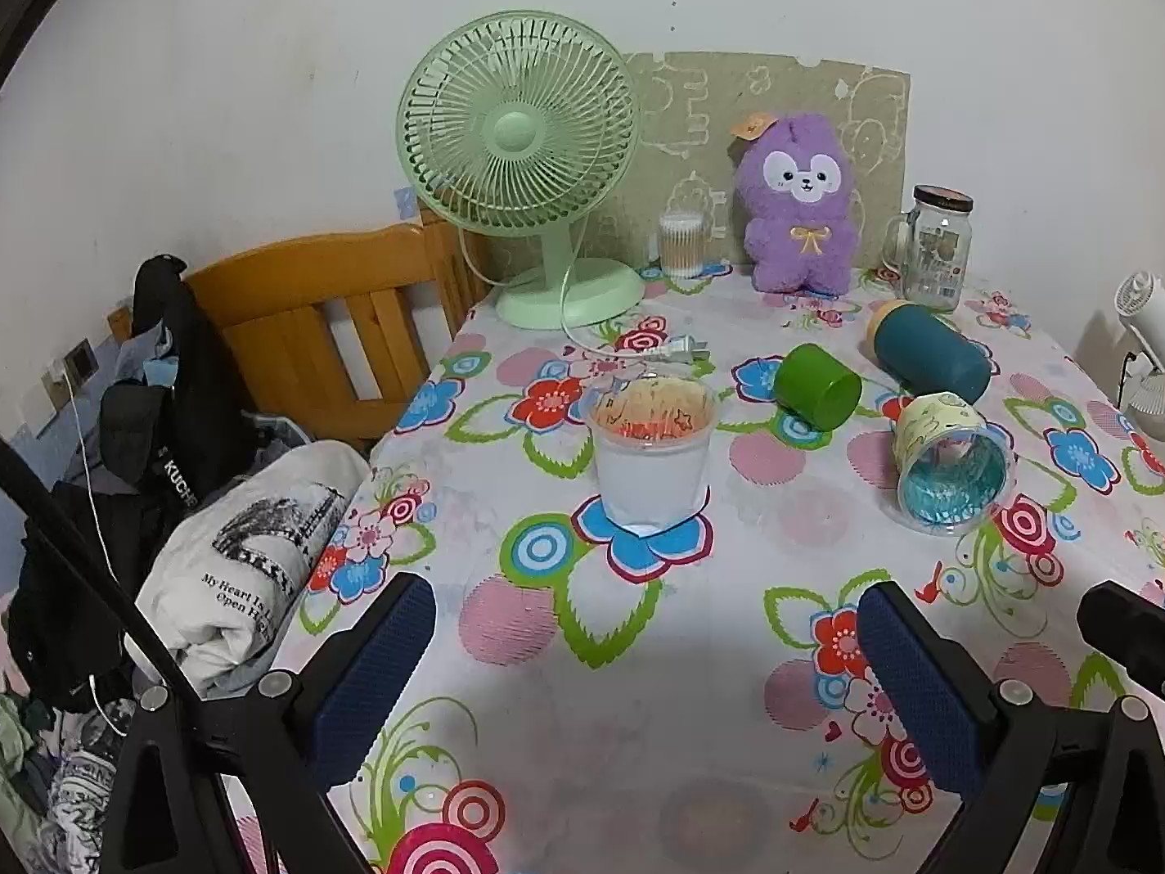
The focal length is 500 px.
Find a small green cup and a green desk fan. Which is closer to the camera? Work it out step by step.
Small green cup: pixel (816, 385), depth ≈ 33.9 cm
Green desk fan: pixel (520, 164), depth ≈ 37.8 cm
Comparison: 33.9 < 37.8
Closer to the camera: small green cup
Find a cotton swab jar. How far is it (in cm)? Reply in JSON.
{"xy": [681, 242], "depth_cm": 58.3}
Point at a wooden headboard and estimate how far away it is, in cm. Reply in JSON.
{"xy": [327, 320], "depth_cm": 68.6}
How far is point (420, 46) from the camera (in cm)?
45.3
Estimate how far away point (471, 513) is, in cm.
31.9
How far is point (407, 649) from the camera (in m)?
0.094
